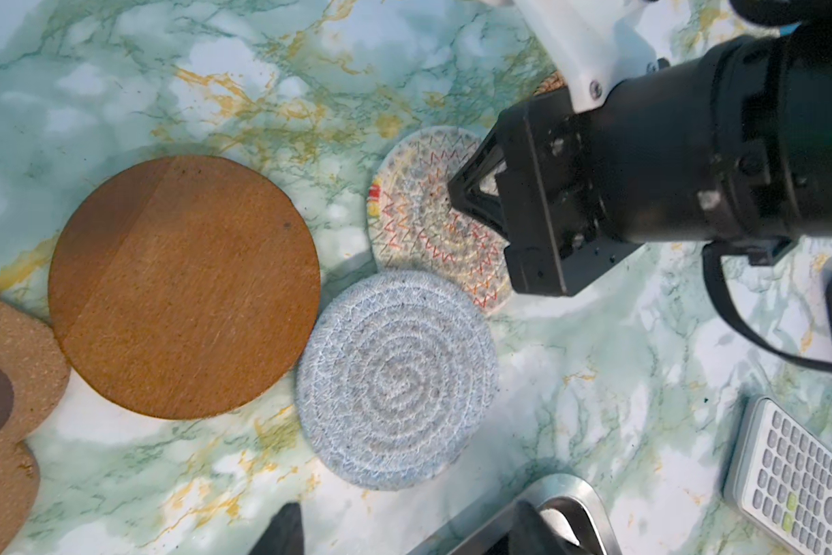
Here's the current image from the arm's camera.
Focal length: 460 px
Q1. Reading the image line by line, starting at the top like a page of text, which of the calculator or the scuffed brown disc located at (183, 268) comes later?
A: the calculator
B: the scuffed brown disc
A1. A

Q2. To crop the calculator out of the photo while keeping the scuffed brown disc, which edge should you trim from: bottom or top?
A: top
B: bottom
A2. B

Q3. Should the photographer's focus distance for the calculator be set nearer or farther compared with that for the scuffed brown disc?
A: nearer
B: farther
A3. B

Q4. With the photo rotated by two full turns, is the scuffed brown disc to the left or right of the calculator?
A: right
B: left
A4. B

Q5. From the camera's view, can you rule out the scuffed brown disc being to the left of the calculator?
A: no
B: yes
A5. A

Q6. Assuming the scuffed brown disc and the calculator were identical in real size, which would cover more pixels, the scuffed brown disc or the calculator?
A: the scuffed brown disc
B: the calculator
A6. A

